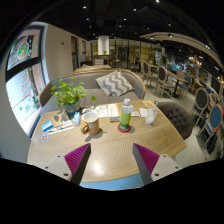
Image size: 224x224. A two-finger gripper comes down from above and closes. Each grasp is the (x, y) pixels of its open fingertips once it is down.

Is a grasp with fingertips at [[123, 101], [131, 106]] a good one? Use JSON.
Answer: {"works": true}

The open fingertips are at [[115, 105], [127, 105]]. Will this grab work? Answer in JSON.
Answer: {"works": false, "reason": "finger_hits_object"}

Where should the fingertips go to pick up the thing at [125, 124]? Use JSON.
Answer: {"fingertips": [[121, 104], [132, 104]]}

